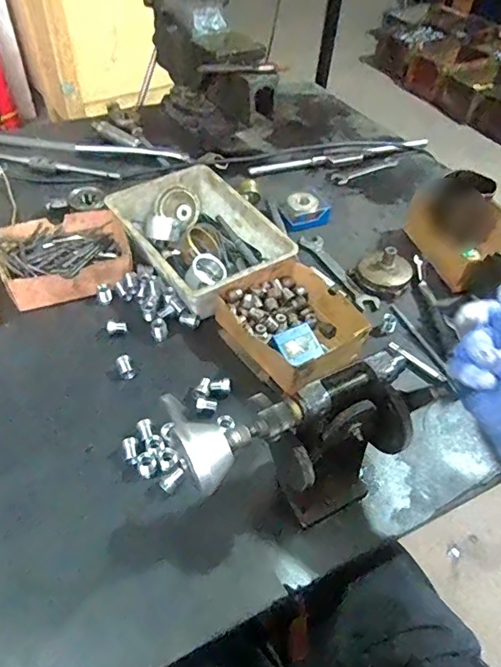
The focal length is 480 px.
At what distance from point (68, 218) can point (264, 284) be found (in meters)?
0.304

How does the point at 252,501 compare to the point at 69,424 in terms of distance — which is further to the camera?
the point at 69,424

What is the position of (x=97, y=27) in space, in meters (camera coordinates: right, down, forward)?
(-0.582, -1.143, 1.911)

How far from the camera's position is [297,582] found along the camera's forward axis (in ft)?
1.389

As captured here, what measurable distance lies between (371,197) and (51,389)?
2.061 ft

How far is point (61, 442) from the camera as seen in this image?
52.1 cm

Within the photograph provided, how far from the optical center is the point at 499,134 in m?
2.528

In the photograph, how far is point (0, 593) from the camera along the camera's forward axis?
40.5cm

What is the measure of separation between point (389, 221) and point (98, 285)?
487 mm

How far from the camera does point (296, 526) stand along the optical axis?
45.8 centimetres

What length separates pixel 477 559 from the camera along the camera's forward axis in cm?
103.6

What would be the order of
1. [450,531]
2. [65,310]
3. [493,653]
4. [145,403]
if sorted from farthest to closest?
[450,531]
[493,653]
[65,310]
[145,403]

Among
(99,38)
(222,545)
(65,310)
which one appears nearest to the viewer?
(222,545)

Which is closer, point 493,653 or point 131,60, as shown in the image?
point 493,653

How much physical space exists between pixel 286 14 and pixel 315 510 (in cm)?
158.5

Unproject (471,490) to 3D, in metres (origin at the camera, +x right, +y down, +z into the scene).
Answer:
(0.241, 0.173, 0.516)

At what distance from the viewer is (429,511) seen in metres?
0.488

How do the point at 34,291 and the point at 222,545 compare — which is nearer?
the point at 222,545

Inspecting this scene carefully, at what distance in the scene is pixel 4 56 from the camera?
2.041 m

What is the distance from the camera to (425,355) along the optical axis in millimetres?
630

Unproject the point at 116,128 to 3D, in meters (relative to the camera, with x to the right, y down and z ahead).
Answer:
(-0.257, -0.386, 0.945)

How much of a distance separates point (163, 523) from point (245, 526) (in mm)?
82

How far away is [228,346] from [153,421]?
0.474ft
